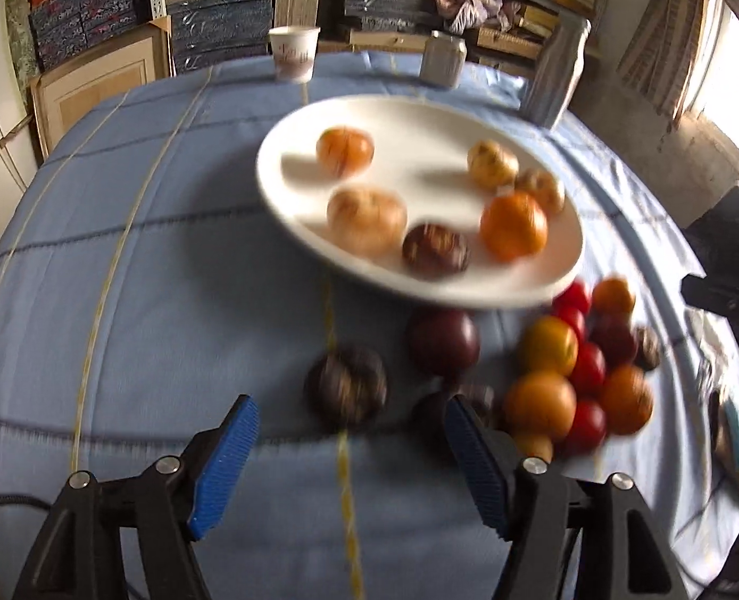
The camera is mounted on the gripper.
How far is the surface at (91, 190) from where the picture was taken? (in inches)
approx. 8.9 in
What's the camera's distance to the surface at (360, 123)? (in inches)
approx. 11.1 in
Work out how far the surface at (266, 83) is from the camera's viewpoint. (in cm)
approx. 38.4 cm
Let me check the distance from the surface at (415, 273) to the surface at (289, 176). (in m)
approx. 0.117 m
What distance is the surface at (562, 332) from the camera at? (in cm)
approx. 15.7 cm
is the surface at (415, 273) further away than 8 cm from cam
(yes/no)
yes
